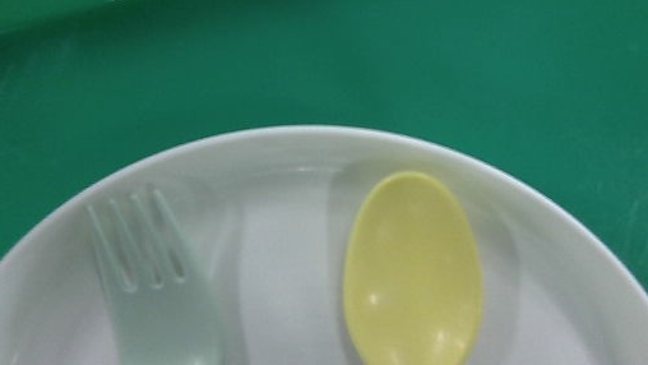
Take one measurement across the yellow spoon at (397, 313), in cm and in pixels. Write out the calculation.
Real span ~ 3.3 cm
Edges: (343, 313), (481, 313)
Span in pixels = 481 - 343 = 138 px
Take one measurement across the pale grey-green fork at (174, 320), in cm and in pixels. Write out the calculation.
Real span ~ 2.7 cm
Edges: (115, 337), (219, 309)
Span in pixels = sqrt((219 - 115)**2 + (337 - 309)**2) = 108 px
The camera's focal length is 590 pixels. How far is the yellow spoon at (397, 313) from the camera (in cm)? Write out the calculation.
Depth = focal length * real span / span in pixels = 590 * 3.3 / 138 = 14.1 cm
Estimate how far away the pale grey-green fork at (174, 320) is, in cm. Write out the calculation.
Depth = focal length * real span / span in pixels = 590 * 2.7 / 108 = 14.8 cm
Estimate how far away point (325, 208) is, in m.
0.148
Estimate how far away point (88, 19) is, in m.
0.153
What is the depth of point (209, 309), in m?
0.147
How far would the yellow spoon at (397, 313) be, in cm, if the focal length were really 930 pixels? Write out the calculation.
Depth = focal length * real span / span in pixels = 930 * 3.3 / 138 = 22.2 cm
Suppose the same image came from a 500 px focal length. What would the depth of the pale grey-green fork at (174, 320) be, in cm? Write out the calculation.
Depth = focal length * real span / span in pixels = 500 * 2.7 / 108 = 12.5 cm
